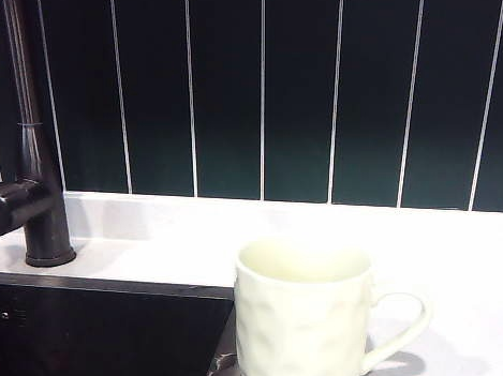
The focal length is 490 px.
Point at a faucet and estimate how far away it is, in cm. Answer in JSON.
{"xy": [30, 201], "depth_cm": 46.4}
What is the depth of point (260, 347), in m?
0.297
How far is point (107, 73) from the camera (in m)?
0.522
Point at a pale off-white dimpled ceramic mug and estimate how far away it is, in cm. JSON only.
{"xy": [307, 295], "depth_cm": 27.2}
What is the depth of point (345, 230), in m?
0.546
